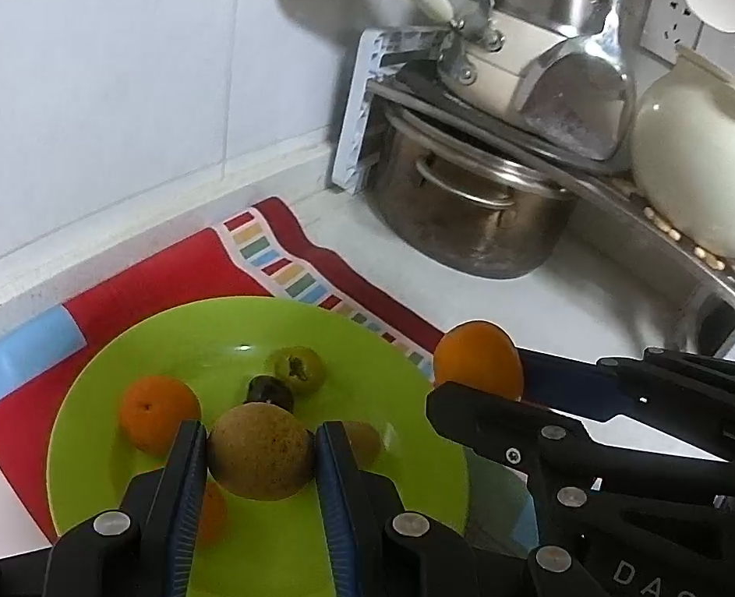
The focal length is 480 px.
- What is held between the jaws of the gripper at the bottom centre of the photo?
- The gripper is holding a round, brown, speckled fruit.
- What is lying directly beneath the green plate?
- A red cloth with a multicoloured pattern lies beneath the green plate.
- In this picture, how far from the camera is point 219,443?
- 10.4 centimetres
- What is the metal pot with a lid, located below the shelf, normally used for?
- Cooking food
- Range to the green plate at 266,595?
- 18.6 centimetres
